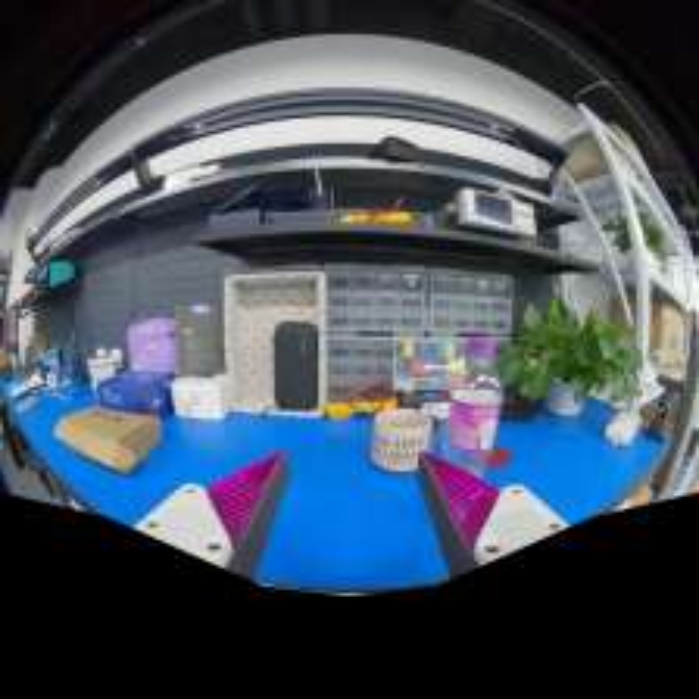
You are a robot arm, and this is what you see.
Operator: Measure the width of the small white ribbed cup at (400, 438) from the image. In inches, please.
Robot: 3.5 inches
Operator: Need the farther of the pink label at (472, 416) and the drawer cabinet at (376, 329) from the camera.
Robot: The drawer cabinet
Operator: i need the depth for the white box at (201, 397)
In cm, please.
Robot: 58.5 centimetres
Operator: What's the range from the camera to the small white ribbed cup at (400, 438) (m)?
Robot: 0.390 metres
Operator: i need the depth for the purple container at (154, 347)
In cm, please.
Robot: 63.1 centimetres
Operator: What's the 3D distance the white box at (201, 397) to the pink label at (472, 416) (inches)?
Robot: 23.2 inches
